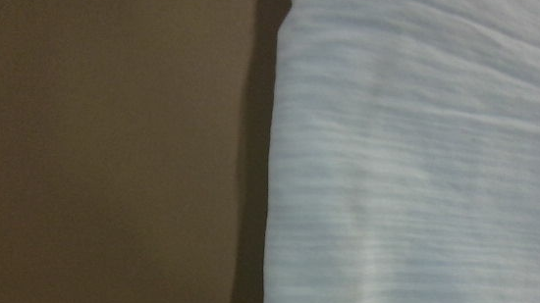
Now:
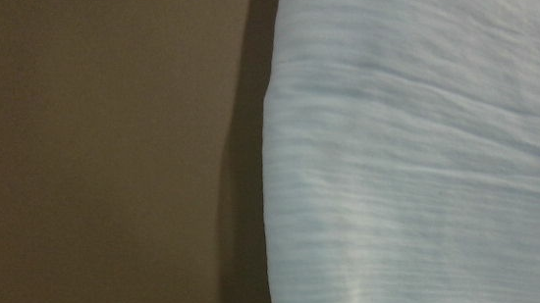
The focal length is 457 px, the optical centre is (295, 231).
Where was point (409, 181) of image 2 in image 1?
[440, 126]
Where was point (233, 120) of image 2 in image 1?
[246, 56]
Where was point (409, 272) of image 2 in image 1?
[440, 226]
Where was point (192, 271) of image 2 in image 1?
[203, 222]
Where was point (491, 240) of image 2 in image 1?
[528, 193]
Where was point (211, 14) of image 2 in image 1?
out of view
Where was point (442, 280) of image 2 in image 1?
[474, 236]
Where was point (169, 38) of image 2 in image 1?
out of view
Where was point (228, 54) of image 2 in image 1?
out of view
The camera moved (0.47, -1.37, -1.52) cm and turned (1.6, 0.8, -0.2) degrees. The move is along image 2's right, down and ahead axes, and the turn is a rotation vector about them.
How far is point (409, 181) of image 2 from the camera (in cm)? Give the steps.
Match in image 1: (440, 126)
Lens distortion: small
Corrected for the turn = (440, 126) rotated by (-1.6, -0.8, 0.2) degrees = (433, 140)
Parallax in y = 140 - 181 = -41 px
Pixels from centre = 140 - 231 = -91 px
Depth = (focal length × move down - pixels from centre × move ahead) / parallax = (457 × (-1.37) - (-91) × (-1.52)) / (-41) = (-626.09 - 138.32) / (-41) = -764.41 / (-41) = 18.6 cm
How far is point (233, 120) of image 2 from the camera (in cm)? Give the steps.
Match in image 1: (246, 56)
Lens distortion: small
Corrected for the turn = (246, 56) rotated by (-1.6, -0.8, 0.2) degrees = (241, 70)
Parallax in y = 70 - 120 = -50 px
Pixels from centre = 70 - 231 = -161 px
Depth = (focal length × move down - pixels from centre × move ahead) / parallax = (457 × (-1.37) - (-161) × (-1.52)) / (-50) = (-626.09 - 244.72) / (-50) = -870.81 / (-50) = 17.4 cm
